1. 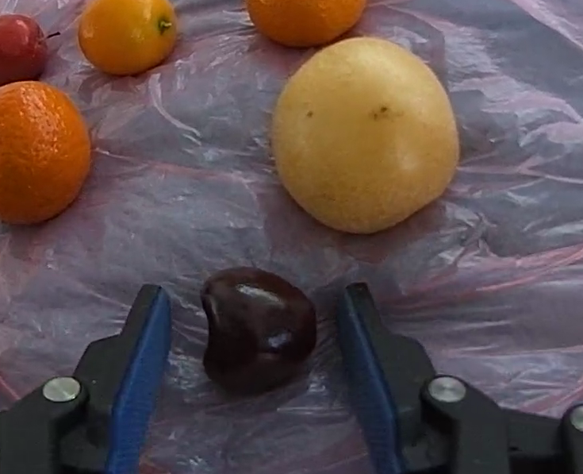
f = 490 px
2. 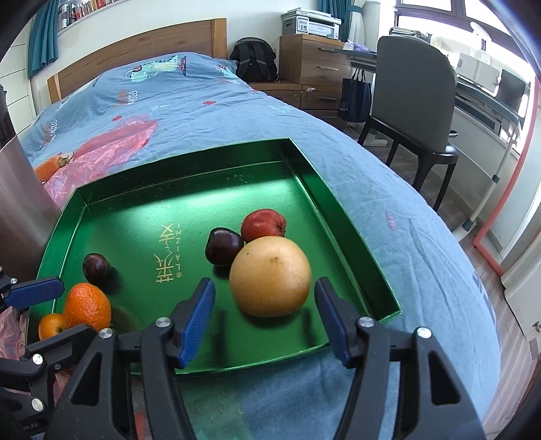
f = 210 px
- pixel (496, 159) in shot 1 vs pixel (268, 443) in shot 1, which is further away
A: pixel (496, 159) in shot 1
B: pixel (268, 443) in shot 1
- A: pixel (496, 159) in shot 1
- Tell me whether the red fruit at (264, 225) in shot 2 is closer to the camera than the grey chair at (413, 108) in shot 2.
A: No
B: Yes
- B: Yes
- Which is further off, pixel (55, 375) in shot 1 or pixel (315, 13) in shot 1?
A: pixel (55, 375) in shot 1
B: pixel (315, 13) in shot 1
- B: pixel (315, 13) in shot 1
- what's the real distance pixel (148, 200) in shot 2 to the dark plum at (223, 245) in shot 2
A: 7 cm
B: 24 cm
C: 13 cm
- C: 13 cm
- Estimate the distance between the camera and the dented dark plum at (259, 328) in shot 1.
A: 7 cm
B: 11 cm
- B: 11 cm
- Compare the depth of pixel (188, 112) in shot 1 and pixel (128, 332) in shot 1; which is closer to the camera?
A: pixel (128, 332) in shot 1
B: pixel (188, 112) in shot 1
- A: pixel (128, 332) in shot 1
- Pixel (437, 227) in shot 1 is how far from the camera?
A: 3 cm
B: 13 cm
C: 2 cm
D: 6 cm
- B: 13 cm
